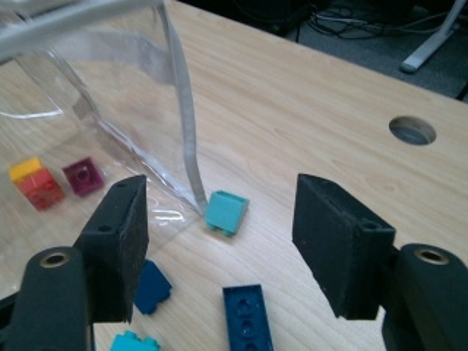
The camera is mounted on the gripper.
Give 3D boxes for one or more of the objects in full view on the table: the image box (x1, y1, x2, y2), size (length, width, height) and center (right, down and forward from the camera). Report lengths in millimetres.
1. turquoise toy brick: [205, 190, 249, 237], [43, 32, 31], [-5, 32, 301] mm

